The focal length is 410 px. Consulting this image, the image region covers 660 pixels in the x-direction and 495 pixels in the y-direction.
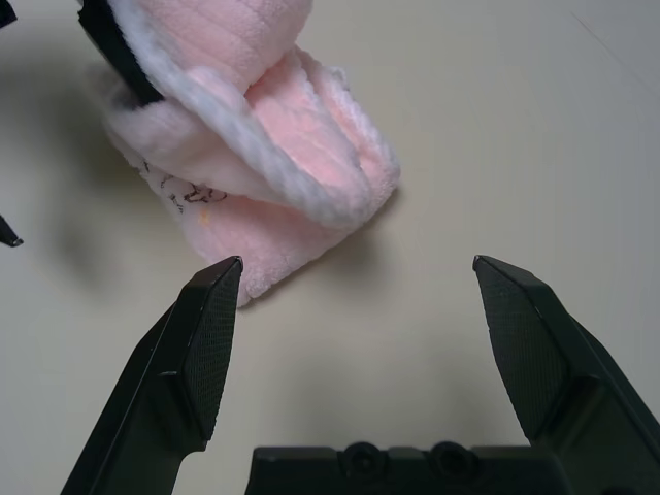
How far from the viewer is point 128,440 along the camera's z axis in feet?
0.222

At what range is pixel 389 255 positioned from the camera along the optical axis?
0.829 feet

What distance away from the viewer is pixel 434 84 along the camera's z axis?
0.968 feet

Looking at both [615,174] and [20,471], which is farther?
[615,174]

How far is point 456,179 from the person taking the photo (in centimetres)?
27.7

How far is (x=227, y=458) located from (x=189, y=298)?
14.2cm

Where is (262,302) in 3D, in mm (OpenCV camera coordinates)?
(-35, 32, 230)

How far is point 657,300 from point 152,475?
12.49 inches

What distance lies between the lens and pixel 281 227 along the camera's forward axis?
220 millimetres

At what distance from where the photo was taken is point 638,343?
25.8cm

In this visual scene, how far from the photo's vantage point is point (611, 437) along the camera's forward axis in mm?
69

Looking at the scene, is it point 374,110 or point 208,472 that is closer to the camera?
point 208,472

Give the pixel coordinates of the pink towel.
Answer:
[259, 155]

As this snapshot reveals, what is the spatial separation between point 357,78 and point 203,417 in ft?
0.853

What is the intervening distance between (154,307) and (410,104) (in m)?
0.217

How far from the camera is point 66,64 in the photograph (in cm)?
26.4

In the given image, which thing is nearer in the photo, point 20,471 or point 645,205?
point 20,471

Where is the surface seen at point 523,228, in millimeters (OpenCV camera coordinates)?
(134, -13, 271)
